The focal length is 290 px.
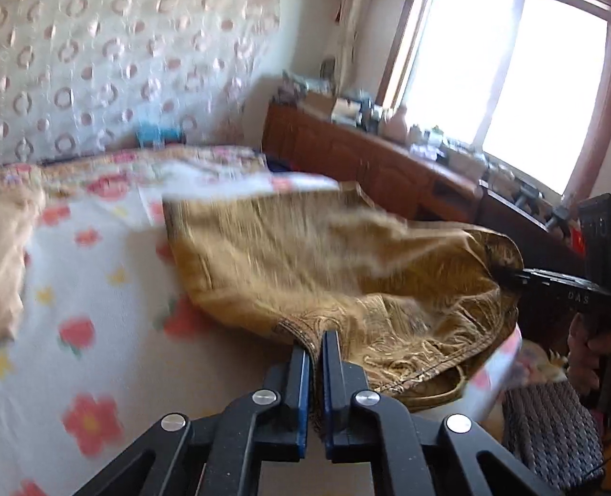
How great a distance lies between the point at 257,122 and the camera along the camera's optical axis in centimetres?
211.4

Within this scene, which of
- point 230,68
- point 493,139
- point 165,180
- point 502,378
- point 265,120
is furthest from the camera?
point 265,120

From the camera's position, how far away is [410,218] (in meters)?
1.346

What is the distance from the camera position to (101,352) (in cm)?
16.5

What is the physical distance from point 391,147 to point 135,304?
1417 millimetres

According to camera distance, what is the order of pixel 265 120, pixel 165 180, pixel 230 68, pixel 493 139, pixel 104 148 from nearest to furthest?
pixel 165 180
pixel 493 139
pixel 104 148
pixel 230 68
pixel 265 120

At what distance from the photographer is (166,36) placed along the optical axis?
1.354 m

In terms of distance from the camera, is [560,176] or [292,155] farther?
[292,155]

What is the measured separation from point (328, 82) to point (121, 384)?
2.227 meters

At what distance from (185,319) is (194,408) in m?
0.079

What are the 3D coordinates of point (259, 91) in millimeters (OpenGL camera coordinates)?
(-346, 1168, -1968)

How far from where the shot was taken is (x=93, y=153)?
1496 millimetres

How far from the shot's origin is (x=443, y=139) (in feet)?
4.833

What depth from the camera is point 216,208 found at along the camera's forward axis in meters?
0.312

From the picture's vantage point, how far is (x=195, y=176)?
1105mm

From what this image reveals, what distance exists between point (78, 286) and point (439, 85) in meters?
1.967

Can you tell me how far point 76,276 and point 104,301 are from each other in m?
0.050

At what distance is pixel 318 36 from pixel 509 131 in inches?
63.02

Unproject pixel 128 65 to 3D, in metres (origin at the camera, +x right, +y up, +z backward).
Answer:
(-1.101, 1.155, -1.329)

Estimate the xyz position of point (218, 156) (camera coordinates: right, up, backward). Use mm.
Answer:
(-423, 447, -1346)

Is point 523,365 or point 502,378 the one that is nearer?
point 502,378

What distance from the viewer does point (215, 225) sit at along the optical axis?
294mm

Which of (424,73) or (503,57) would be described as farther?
(424,73)
